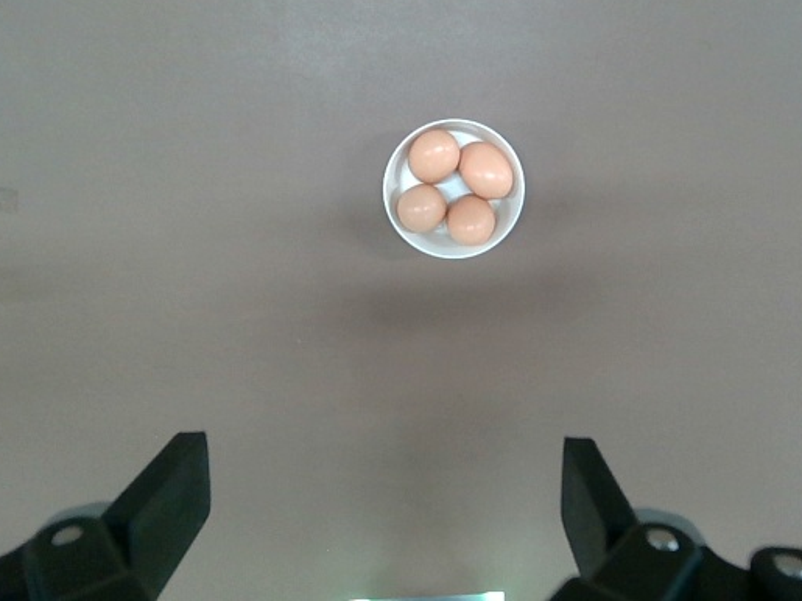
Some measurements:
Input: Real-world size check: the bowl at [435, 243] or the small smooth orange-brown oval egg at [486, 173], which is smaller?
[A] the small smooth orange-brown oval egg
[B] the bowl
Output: [A]
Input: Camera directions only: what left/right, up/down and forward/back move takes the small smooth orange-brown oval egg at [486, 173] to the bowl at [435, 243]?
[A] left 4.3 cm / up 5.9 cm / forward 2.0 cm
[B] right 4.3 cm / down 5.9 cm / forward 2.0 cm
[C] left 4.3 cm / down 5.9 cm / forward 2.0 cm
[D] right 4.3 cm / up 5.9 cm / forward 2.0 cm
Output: [C]
